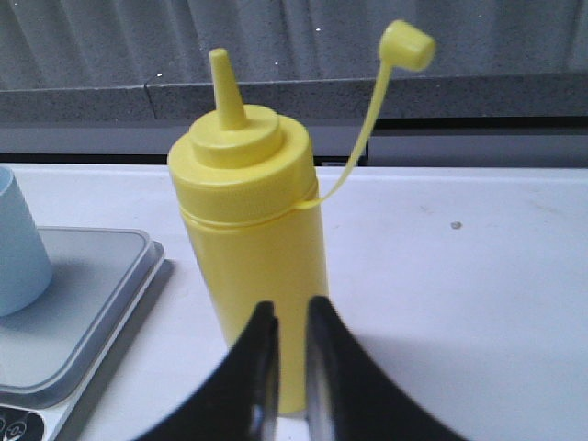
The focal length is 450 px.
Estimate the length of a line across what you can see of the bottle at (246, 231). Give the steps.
Physical size: about 5.7 cm
Endpoints: (193, 246), (319, 213)
Size in the image = sqrt((319 - 193)^2 + (246 - 213)^2) = 130 px
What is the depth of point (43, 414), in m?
0.267
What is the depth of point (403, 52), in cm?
11.8
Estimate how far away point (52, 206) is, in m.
0.491
